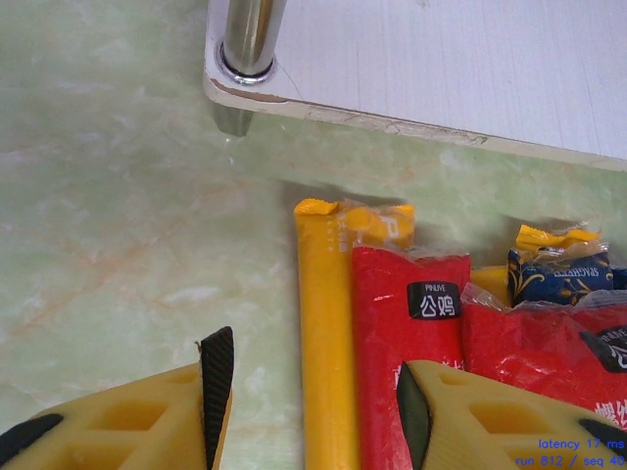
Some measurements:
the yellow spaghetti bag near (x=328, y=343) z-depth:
21 cm.
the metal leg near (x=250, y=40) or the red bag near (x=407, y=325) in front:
The metal leg.
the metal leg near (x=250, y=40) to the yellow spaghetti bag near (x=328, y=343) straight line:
16 cm.
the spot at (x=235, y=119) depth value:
24 cm.
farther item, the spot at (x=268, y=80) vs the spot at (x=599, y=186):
The spot at (x=599, y=186).
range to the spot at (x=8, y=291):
19 cm.
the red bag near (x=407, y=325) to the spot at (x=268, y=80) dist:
15 cm.
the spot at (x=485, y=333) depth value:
20 cm.
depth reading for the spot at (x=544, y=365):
19 cm.
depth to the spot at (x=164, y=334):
21 cm.
